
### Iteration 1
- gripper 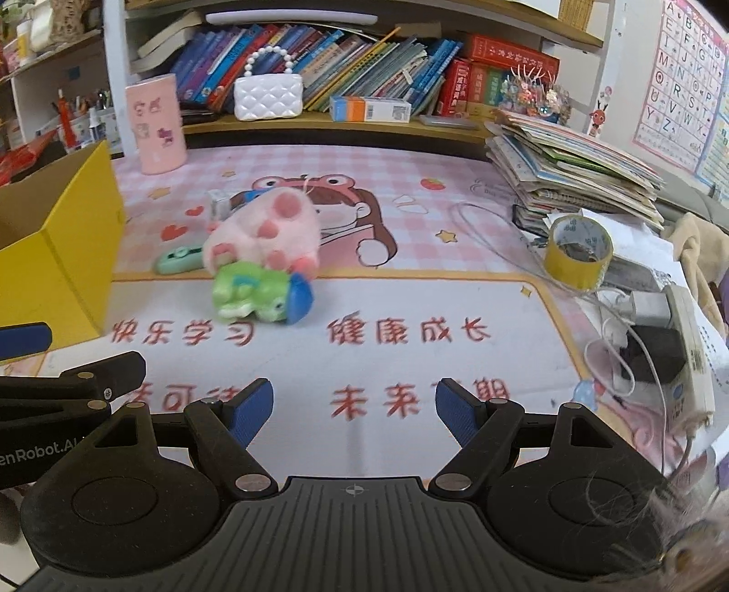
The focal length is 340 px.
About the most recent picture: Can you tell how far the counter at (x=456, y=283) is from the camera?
about 322 millimetres
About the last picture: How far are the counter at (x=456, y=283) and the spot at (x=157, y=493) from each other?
about 311 millimetres

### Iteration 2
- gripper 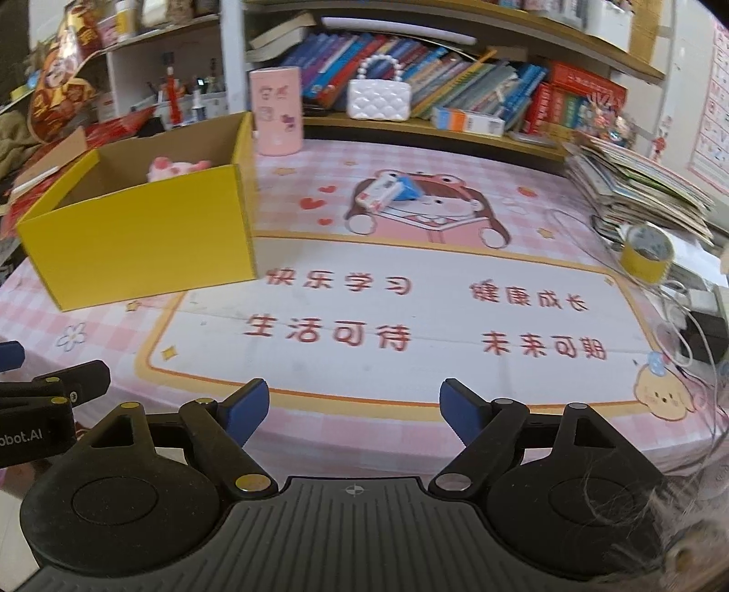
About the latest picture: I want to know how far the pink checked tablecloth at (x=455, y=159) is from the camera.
about 579 millimetres
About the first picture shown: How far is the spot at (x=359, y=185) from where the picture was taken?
about 451 millimetres
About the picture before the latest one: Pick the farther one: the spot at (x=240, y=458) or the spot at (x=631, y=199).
the spot at (x=631, y=199)
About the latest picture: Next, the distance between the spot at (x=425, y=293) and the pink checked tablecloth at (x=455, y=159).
about 397 millimetres
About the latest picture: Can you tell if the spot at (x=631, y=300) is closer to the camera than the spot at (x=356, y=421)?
no
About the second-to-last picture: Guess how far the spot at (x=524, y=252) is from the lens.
about 372 millimetres
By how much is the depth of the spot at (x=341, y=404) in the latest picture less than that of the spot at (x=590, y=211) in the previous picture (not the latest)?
169 millimetres
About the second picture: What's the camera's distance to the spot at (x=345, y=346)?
about 264 millimetres
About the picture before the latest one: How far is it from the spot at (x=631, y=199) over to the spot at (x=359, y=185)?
about 421 millimetres
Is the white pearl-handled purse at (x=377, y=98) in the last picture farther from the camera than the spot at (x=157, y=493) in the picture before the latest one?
yes
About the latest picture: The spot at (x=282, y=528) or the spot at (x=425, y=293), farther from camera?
the spot at (x=425, y=293)
